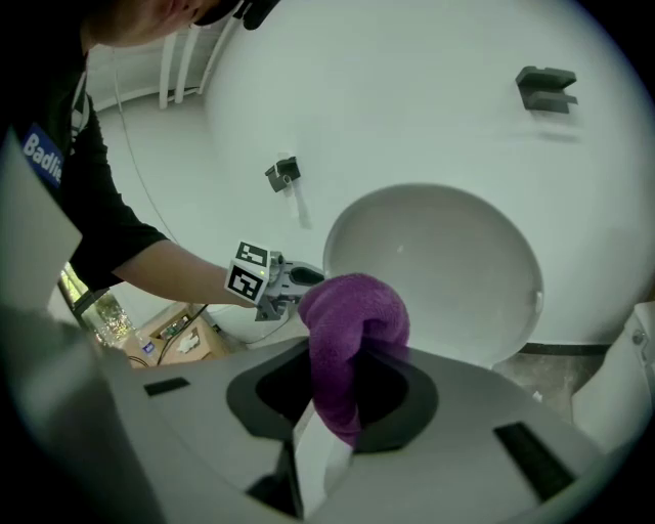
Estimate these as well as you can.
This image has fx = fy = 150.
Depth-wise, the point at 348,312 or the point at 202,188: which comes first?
point at 348,312
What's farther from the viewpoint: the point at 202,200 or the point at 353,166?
point at 202,200
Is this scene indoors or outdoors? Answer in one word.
Indoors
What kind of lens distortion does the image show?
Wide-angle fisheye distortion
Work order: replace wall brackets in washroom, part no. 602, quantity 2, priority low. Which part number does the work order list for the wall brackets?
Part no. 602
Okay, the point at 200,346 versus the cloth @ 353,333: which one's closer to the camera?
cloth @ 353,333
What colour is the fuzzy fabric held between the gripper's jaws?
The fabric is purple.
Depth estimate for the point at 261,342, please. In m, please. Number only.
1.141
